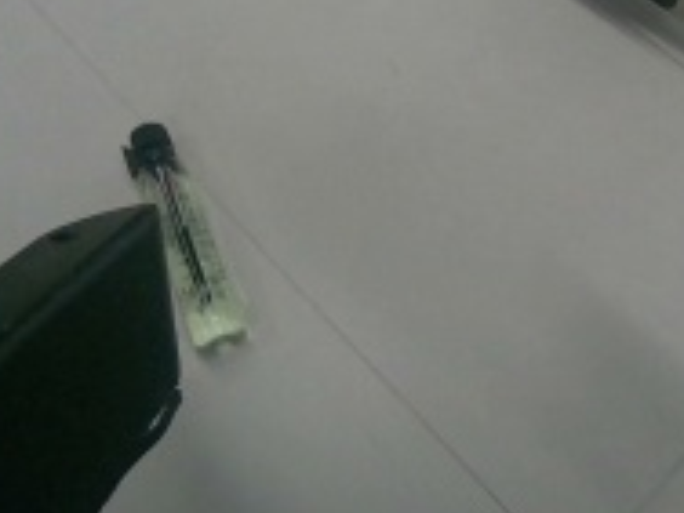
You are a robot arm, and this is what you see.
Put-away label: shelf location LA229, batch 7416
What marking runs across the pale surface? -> A thin, dark diagonal line
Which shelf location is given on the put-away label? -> The shelf location is LA229.
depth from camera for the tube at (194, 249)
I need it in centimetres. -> Estimated at 16.9 centimeters.
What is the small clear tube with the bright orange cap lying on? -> The tube's cap is black, not orange, and it is lying on a pale grey-white surface.
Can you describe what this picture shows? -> A blurry view of a small clear tube with a black cap lying on a pale surface with thin lines, next to a dark gripper finger.
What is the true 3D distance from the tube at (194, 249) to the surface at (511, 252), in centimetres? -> About 6.4 centimeters.
